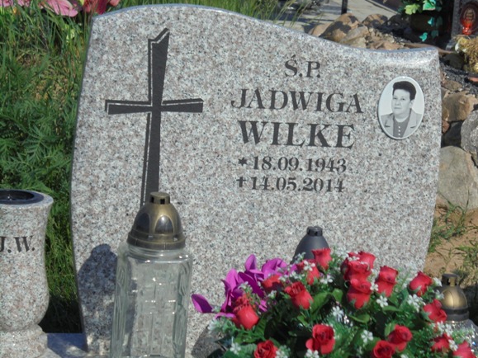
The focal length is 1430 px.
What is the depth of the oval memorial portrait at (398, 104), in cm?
269.0
